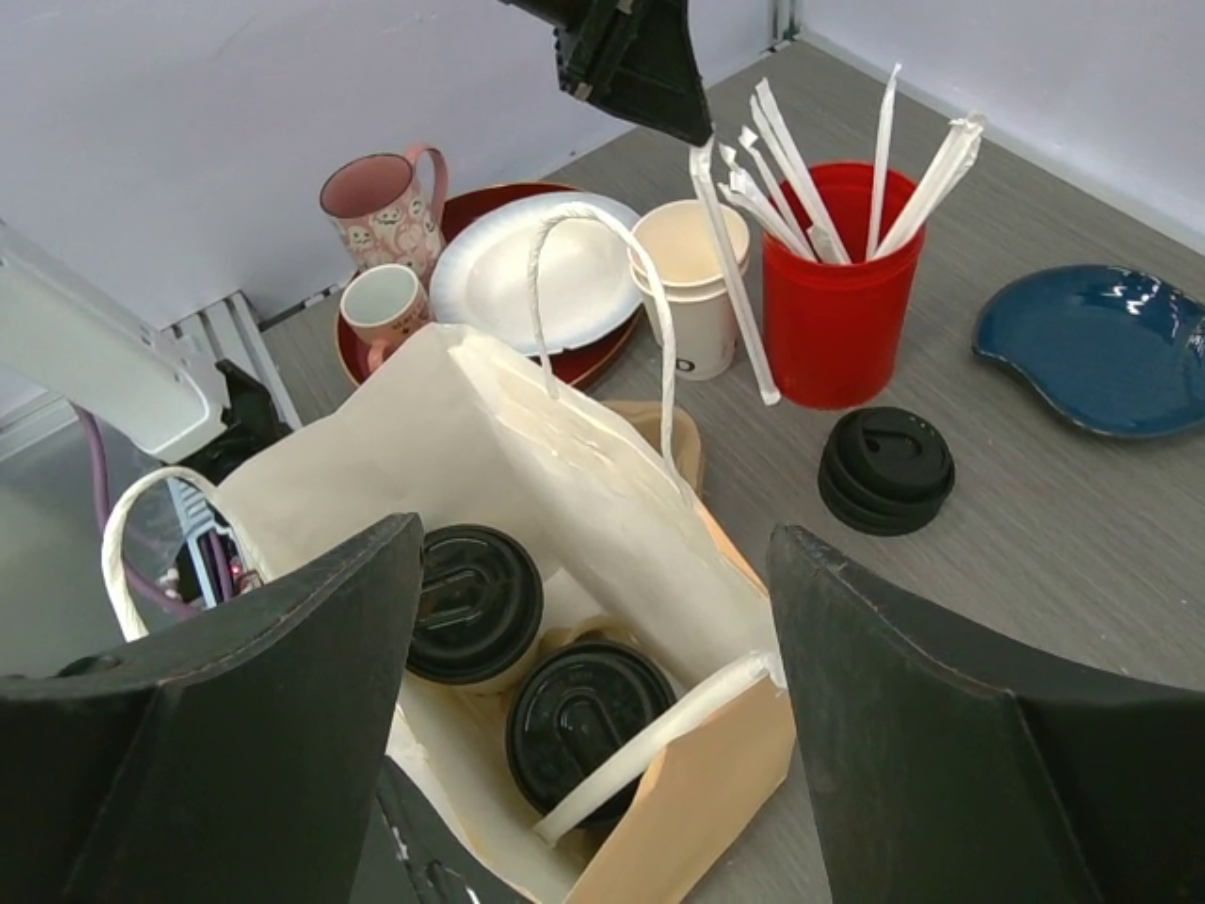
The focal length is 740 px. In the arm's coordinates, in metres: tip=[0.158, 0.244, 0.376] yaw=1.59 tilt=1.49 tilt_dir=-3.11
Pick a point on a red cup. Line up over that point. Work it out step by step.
Red cup: at (835, 319)
Going straight down, the gripper lands at: (658, 710)
Error right in the picture ≈ 0.117 m
Error up in the picture ≈ 0.291 m
Picture right, in the arm's axes = (cos(yaw), sin(yaw)) = (cos(1.59), sin(1.59)) = (-0.019, 1.000)
Picture up, in the arm's axes = (-sin(yaw), cos(yaw)) = (-1.000, -0.019)
Move = error right × picture right + error up × picture up = 0.117 × (-0.019, 1.000) + 0.291 × (-1.000, -0.019) = (-0.293, 0.111) m
New position = tip + move = (0.158, 0.244) + (-0.293, 0.111) = (-0.135, 0.355) m
Length of the move = √((-0.293)² + 0.111²) = 0.313 m
Lined up already (within 0.02 m)? 0.313 ≥ 0.02, so no
